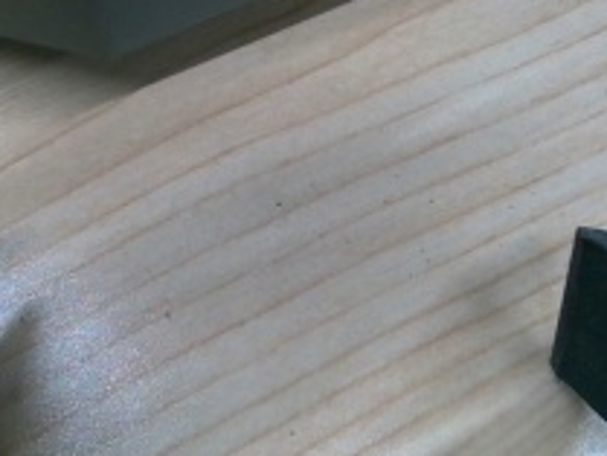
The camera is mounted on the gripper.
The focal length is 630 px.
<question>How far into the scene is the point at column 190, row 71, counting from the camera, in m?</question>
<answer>0.169</answer>
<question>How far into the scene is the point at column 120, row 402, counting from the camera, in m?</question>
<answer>0.125</answer>
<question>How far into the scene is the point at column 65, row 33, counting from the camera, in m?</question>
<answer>0.137</answer>
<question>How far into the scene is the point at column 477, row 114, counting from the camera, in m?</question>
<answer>0.177</answer>
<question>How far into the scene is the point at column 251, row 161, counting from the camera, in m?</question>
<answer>0.157</answer>
